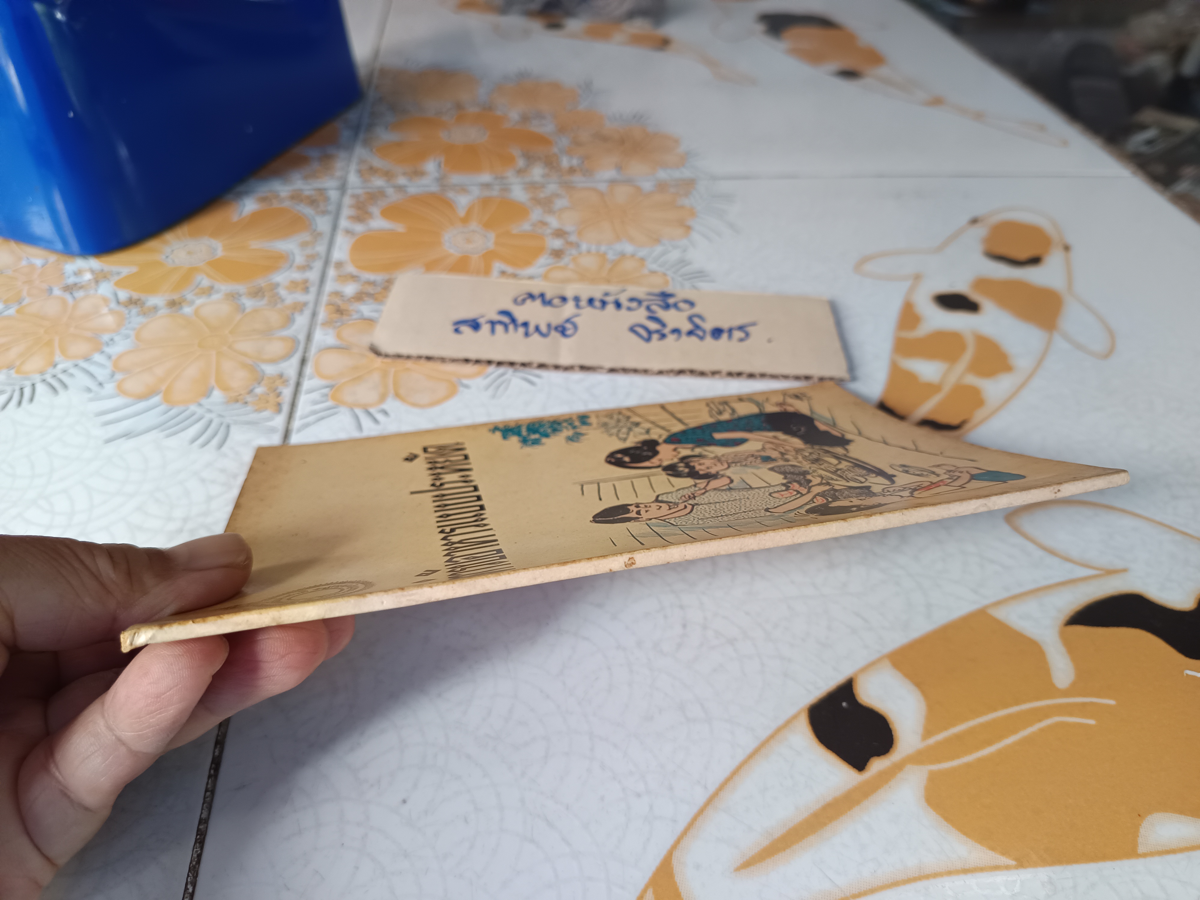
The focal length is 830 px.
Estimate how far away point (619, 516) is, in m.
0.206
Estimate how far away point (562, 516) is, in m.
0.206
